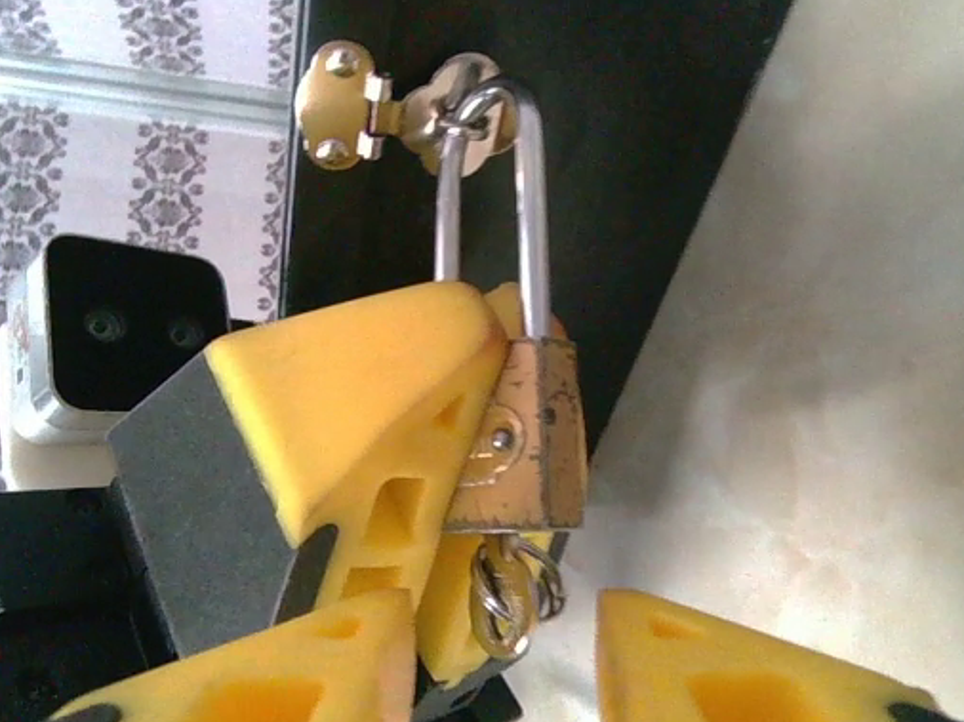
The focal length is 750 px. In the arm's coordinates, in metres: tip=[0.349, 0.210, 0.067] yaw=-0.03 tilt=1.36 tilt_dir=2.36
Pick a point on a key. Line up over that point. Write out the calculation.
Key: pixel (507, 587)
Going straight down, the gripper lands at: (876, 612)
Offset right in the picture ≈ -0.020 m
Offset up in the picture ≈ 0.004 m
Picture right, in the arm's axes = (cos(yaw), sin(yaw)) = (cos(-0.03), sin(-0.03)) = (1.000, -0.030)
Picture up, in the arm's axes = (-sin(yaw), cos(yaw)) = (0.030, 1.000)
Move = offset right × picture right + offset up × picture up = -0.020 × (1.000, -0.030) + 0.004 × (0.030, 1.000) = (-0.020, 0.005) m
Target = tip + move = (0.349, 0.210) + (-0.020, 0.005) = (0.329, 0.215) m
Length of the move = √((-0.020)² + 0.005²) = 0.021 m
Lined up to begin with (within 0.02 m)? 0.021 ≥ 0.02, so no
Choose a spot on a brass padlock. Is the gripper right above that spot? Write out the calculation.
Brass padlock: pixel (536, 429)
Going straight down, the gripper lands at: (876, 612)
Offset right in the picture ≈ 0.002 m
Offset up in the picture ≈ 0.025 m
Picture right, in the arm's axes = (cos(yaw), sin(yaw)) = (cos(-0.03), sin(-0.03)) = (1.000, -0.030)
Picture up, in the arm's axes = (-sin(yaw), cos(yaw)) = (0.030, 1.000)
Move = offset right × picture right + offset up × picture up = 0.002 × (1.000, -0.030) + 0.025 × (0.030, 1.000) = (0.003, 0.025) m
Target = tip + move = (0.349, 0.210) + (0.003, 0.025) = (0.352, 0.235) m
Length of the move = √(0.003² + 0.025²) = 0.025 m
Lined up (within 0.02 m)? 0.025 ≥ 0.02, so no
